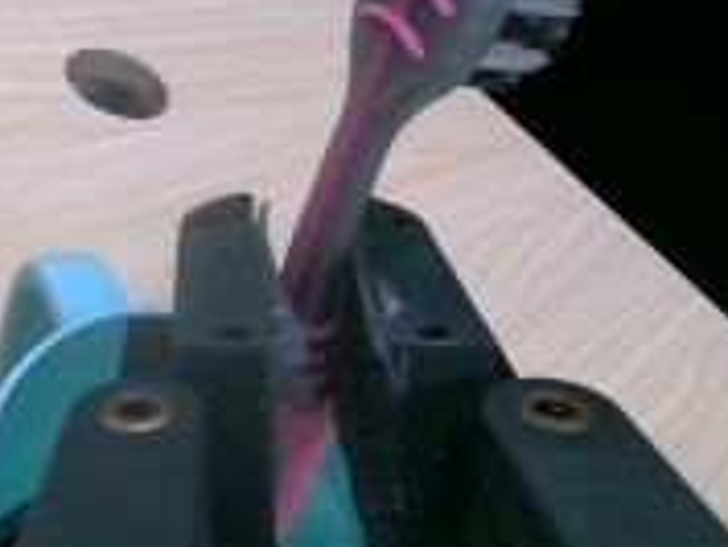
Comparing the spot at (39,59) and the spot at (224,322), the more distant object is the spot at (39,59).
Comparing the toothbrush at (429,71) and the spot at (619,248), the more distant object is the spot at (619,248).
Comparing the spot at (355,384) and the spot at (680,281), the more distant object is the spot at (680,281).
The estimated depth of the spot at (158,384) from the camera is 7 centimetres.
The photo places the spot at (631,507) at a depth of 7 centimetres.
The estimated distance from the spot at (39,59) to the toothbrush at (429,71) is 33 centimetres.
